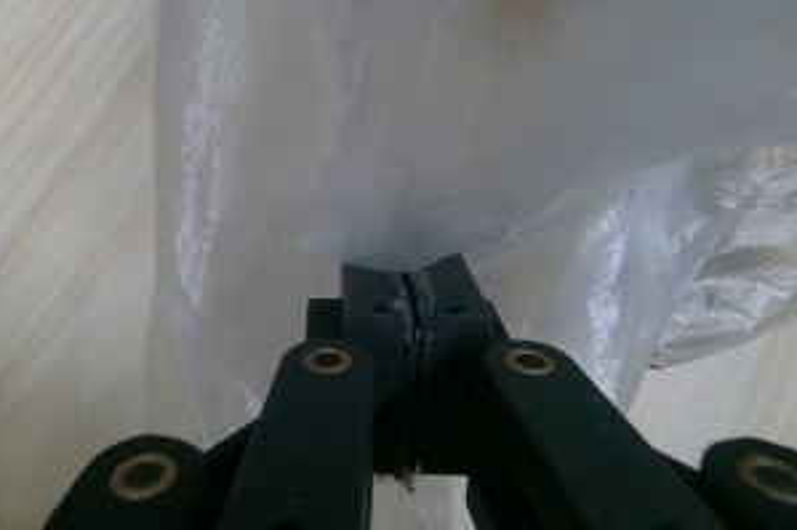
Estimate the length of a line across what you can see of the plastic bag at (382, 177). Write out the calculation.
Actual size ≈ 17.1 cm
Opposite edges: (158, 177), (782, 177)
Size in pixels = 782 − 158 = 624 px
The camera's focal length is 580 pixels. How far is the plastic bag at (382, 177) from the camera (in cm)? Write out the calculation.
Depth = focal length × actual size / size in pixels = 580 × 17.1 / 624 = 15.9 cm
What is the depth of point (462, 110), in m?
0.149
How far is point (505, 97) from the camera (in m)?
0.150
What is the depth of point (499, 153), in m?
0.144
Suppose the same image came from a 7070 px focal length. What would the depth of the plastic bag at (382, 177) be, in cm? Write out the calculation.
Depth = focal length × actual size / size in pixels = 7070 × 17.1 / 624 = 193.7 cm
